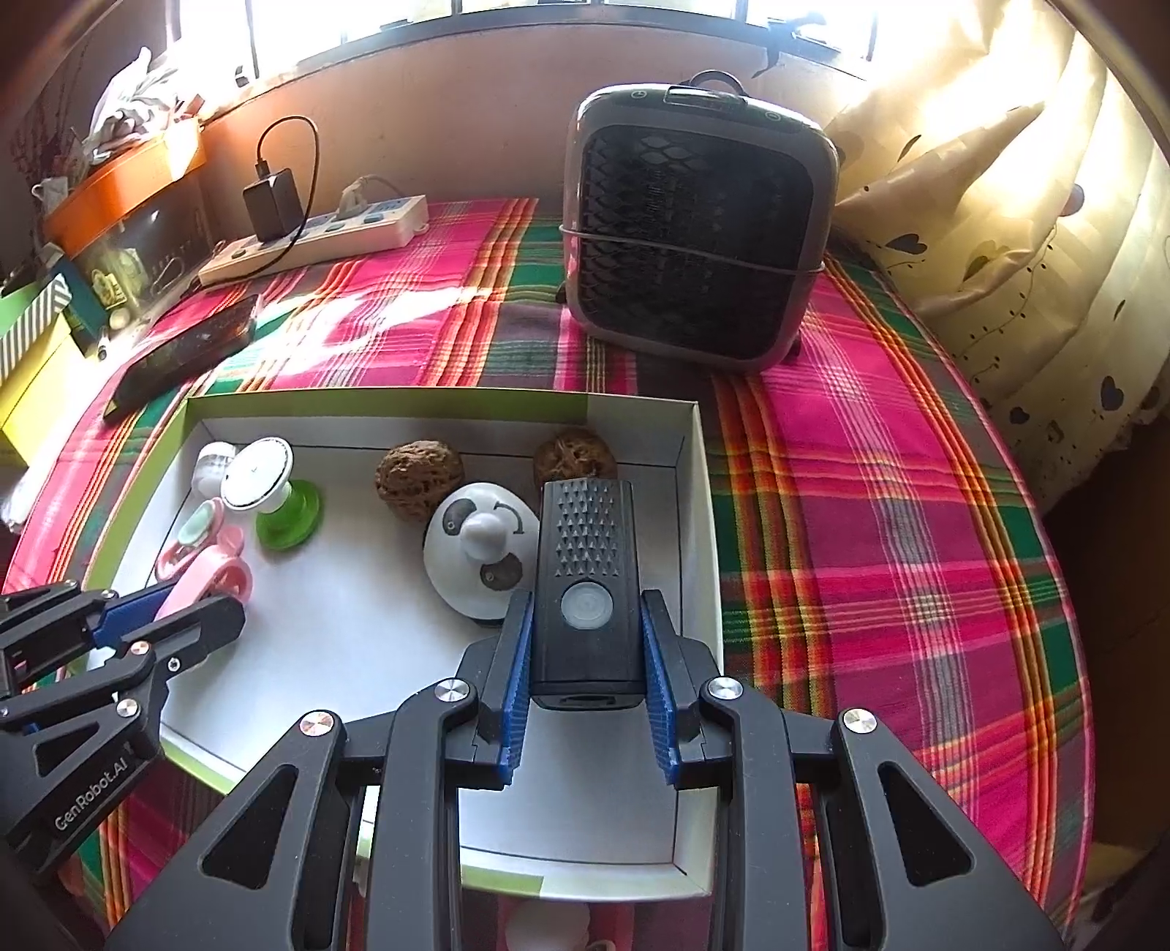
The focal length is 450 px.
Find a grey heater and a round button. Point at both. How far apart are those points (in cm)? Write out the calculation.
Grey heater: at (698, 233), depth ≈ 15.7 cm
Round button: at (588, 606), depth ≈ 10.7 cm
Gap in the image plane ≈ 14.0 cm
Depth gap = 15.7 − 10.7 = 5.0 cm
Distance = √(gap in the image plane² + depth gap²) = √(14.0² + 5.0²) = 14.9 cm
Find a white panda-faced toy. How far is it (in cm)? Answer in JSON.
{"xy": [480, 555], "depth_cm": 13.0}
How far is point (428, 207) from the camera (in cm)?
37.2
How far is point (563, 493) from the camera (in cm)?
13.1
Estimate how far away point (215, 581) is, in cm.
11.8
